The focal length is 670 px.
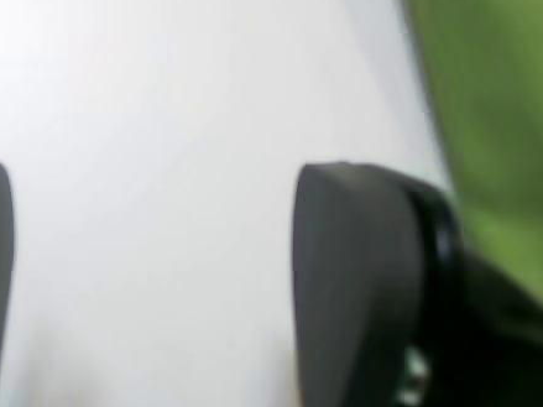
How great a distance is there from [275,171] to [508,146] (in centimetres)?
6.5

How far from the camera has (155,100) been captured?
17.2 centimetres

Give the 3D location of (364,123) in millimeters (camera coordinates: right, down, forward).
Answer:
(23, -21, 186)

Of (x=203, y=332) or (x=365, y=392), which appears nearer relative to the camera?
(x=365, y=392)

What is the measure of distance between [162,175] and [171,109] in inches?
0.68

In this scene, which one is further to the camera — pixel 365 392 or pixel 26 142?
pixel 26 142

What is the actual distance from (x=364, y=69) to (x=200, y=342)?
85 millimetres

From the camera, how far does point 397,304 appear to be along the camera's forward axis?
0.266 ft

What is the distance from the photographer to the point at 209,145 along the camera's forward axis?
0.569 feet

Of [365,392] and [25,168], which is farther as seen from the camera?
[25,168]

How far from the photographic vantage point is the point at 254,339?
0.545ft

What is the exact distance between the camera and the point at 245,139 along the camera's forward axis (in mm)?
176

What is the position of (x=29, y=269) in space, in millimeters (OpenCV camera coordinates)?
(-59, 16, 155)

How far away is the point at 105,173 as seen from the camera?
0.165 metres

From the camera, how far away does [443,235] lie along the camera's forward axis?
8.3 centimetres

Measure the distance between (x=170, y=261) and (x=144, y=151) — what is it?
29 millimetres

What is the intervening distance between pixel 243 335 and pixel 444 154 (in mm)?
77

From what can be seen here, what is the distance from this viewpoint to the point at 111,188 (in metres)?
0.164

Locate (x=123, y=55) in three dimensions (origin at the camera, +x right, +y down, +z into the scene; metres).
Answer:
(-0.039, -0.038, 0.172)

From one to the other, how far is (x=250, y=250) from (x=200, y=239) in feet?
0.042

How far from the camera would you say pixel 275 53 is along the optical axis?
18.3cm
